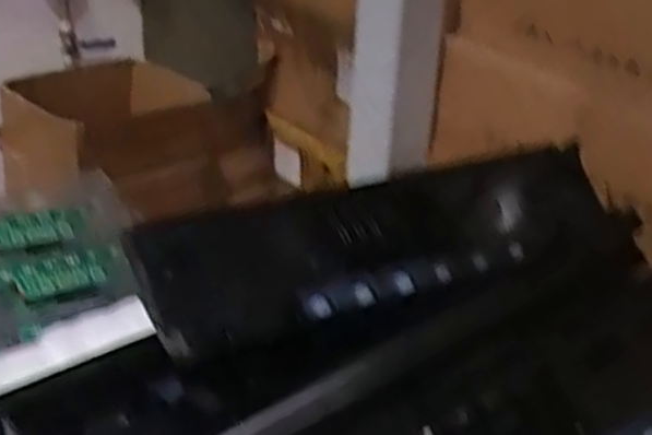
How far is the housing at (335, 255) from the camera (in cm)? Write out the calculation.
Opposite edges: (143, 298), (597, 200)
Actual span ≈ 20.7 cm
Apparent span = sqrt((597 - 143)^2 + (298 - 200)^2) = 464 px
Focal length ≈ 850 px
Depth = focal length * actual span / apparent span = 850 * 20.7 / 464 = 37.9 cm
